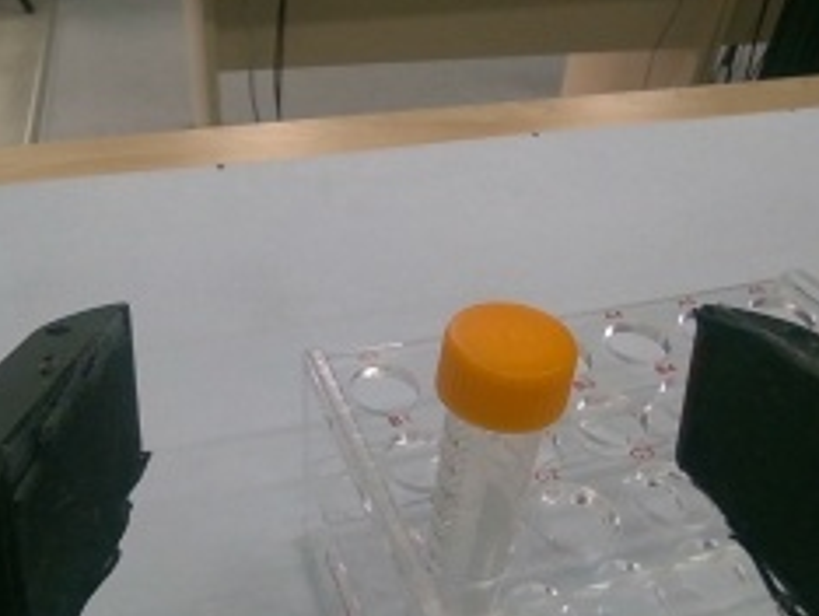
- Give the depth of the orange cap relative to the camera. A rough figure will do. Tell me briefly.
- 0.12 m.
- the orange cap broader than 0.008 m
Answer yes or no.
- yes
